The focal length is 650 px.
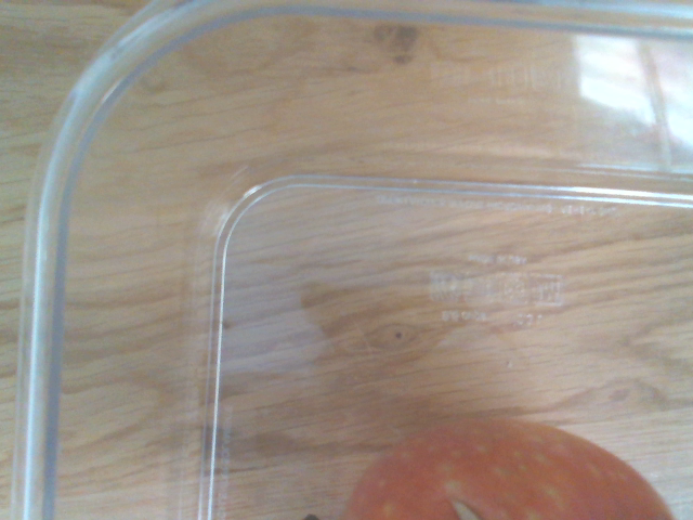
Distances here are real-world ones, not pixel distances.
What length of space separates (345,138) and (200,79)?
4.4 cm

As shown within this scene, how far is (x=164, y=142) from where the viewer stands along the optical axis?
0.185m

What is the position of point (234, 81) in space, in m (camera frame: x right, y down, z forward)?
(-0.032, -0.049, 0.187)

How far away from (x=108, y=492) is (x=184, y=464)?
21 millimetres

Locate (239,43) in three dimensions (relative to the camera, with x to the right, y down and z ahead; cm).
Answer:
(-3.1, -6.0, 18.7)

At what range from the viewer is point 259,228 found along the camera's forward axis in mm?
186

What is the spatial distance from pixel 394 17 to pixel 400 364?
10.0 cm

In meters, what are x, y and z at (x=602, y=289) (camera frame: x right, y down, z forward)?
(0.074, 0.010, 0.193)

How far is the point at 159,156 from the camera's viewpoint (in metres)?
0.184

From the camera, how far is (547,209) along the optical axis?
19.3 centimetres

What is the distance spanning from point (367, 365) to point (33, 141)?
0.111 m

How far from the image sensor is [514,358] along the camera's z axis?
0.622 feet

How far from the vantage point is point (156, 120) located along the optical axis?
185 millimetres

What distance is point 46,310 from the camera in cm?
18.0

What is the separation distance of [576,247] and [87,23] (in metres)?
0.152

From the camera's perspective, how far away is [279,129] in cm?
18.7

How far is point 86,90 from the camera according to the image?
0.183 metres

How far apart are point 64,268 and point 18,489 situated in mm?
60
